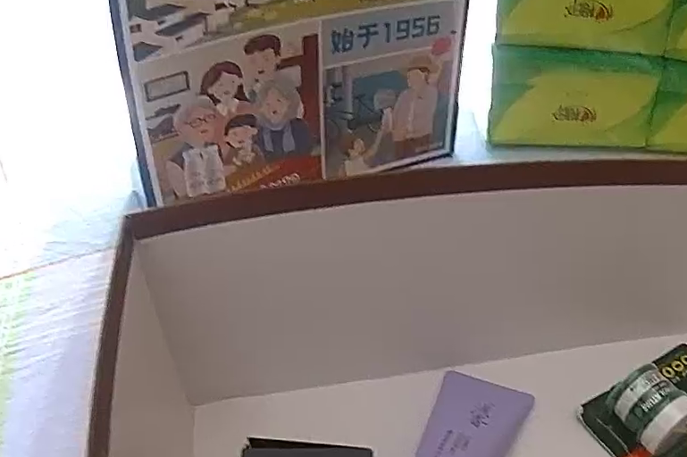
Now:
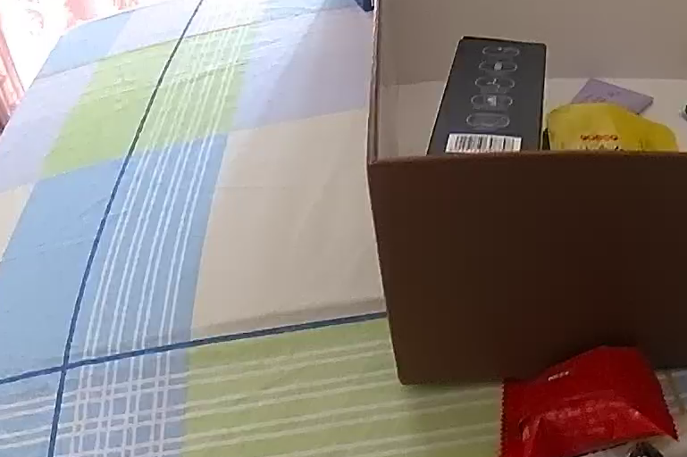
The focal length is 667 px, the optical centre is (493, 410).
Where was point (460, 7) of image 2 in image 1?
[257, 310]
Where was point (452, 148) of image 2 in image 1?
out of view
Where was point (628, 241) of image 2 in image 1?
out of view
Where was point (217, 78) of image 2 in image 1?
out of view
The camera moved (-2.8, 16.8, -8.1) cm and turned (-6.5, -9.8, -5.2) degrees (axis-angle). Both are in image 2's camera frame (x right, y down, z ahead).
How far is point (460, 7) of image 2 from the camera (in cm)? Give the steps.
In image 1: (257, 310)
Lens distortion: too large to triangulate
Estimated depth: about 35.7 cm
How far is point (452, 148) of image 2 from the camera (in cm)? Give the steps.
In image 1: out of view, so can't triangulate
Estimated depth: about 24.3 cm
